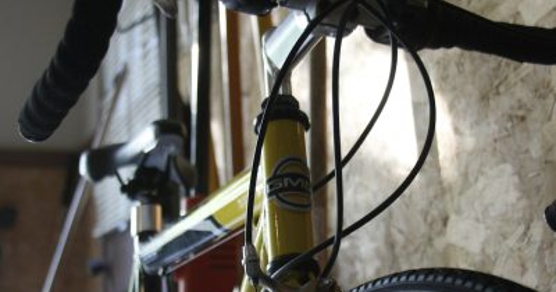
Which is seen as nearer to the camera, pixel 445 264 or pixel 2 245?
pixel 445 264

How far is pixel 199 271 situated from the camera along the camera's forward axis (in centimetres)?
145

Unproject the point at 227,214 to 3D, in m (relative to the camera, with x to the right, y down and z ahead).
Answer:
(-0.07, 0.09, 1.16)

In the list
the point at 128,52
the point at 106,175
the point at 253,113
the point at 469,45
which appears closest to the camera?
the point at 469,45

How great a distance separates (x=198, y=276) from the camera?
1453 mm

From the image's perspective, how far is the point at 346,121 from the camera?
1666 mm

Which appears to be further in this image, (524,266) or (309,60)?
(309,60)

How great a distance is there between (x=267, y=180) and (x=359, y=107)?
0.86 m

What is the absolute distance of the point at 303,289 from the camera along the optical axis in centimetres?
67

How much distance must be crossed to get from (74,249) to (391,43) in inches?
99.9

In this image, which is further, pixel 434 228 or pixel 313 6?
pixel 434 228

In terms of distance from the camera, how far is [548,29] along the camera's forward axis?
713 mm

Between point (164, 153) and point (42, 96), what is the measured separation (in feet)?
2.30

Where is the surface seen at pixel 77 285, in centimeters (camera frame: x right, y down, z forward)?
(-70, 48, 306)

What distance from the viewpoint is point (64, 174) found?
3.09 metres

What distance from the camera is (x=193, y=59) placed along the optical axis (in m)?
1.86

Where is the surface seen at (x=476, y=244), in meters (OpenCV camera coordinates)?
(0.29, 0.15, 1.31)

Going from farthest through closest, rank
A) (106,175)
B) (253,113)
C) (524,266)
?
(253,113) > (106,175) > (524,266)

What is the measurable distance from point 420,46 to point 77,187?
2.44 meters

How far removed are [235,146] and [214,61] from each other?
461 mm

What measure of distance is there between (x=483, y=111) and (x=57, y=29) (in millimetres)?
2164

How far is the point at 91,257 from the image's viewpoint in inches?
121

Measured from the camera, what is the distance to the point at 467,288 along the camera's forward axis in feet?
1.82
